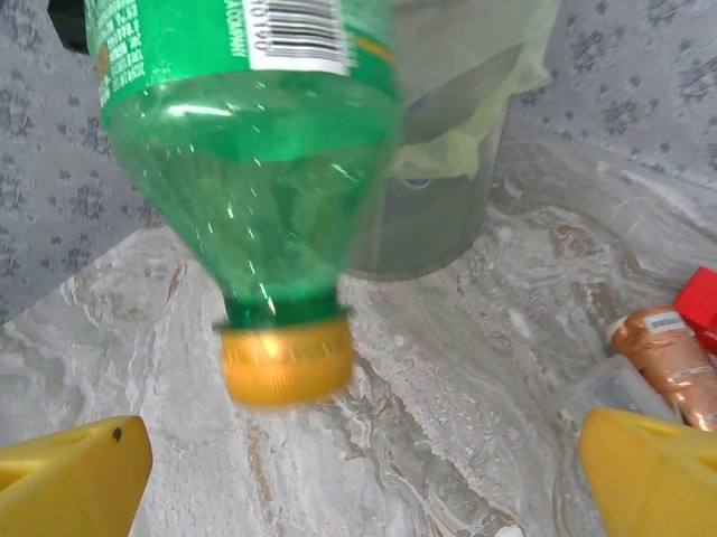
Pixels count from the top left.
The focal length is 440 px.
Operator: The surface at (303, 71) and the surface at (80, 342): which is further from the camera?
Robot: the surface at (80, 342)
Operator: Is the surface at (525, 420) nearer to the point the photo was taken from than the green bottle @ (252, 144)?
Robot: no
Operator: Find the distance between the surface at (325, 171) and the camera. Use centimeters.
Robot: 8.2cm
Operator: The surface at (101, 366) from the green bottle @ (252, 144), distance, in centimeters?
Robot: 45.6cm
